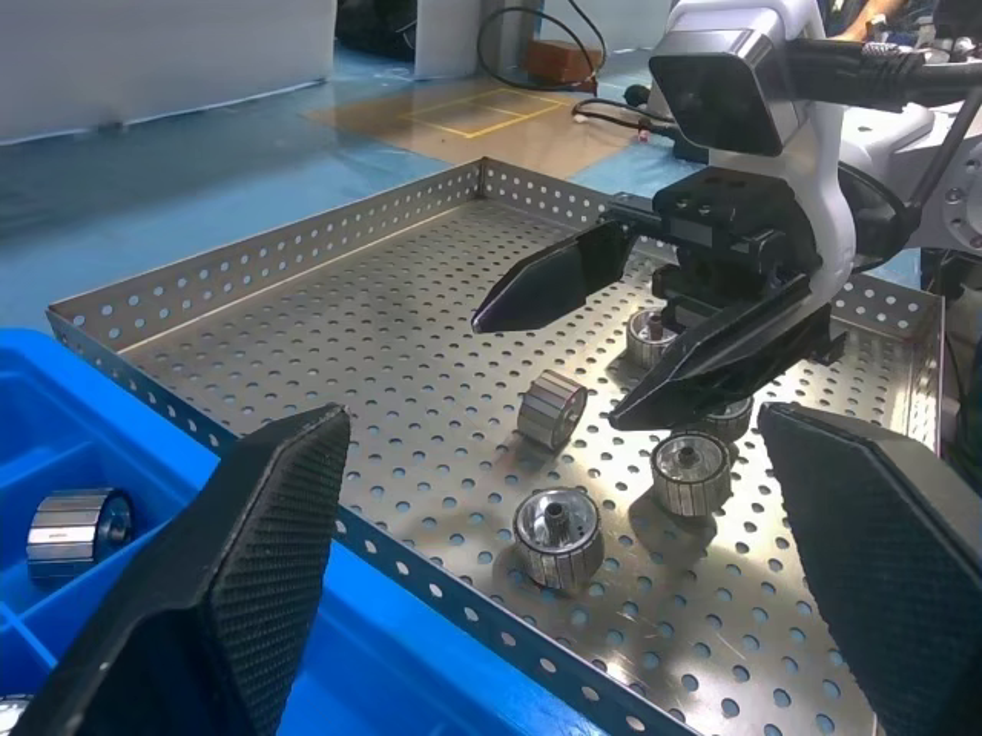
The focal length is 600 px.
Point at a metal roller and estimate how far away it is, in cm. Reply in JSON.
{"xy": [557, 522], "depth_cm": 23.9}
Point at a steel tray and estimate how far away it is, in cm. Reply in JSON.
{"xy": [342, 305], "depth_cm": 40.2}
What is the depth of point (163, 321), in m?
0.355
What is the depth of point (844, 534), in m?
0.079
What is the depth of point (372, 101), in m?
0.858
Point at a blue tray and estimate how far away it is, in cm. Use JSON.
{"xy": [390, 667], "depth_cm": 15.9}
